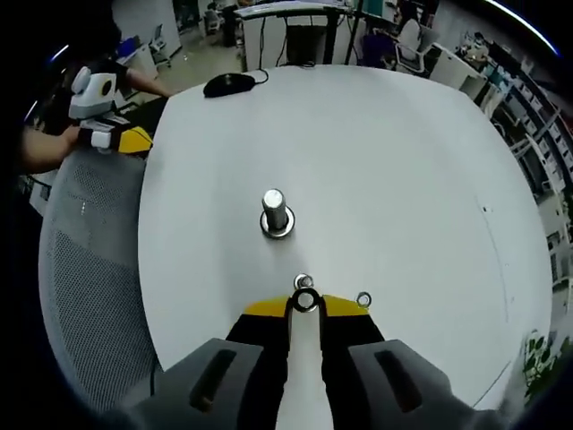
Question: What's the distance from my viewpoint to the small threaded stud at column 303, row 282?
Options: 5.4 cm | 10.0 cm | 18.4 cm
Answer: 18.4 cm

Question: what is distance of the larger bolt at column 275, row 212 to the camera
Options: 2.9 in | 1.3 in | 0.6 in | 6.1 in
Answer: 6.1 in

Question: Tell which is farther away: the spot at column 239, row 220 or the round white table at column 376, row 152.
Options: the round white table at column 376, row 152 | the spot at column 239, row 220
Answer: the round white table at column 376, row 152

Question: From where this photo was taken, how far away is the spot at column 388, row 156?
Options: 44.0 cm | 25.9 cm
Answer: 25.9 cm

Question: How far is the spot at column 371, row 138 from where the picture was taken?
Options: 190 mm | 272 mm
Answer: 272 mm

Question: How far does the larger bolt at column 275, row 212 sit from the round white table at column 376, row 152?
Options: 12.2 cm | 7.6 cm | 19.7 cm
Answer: 19.7 cm

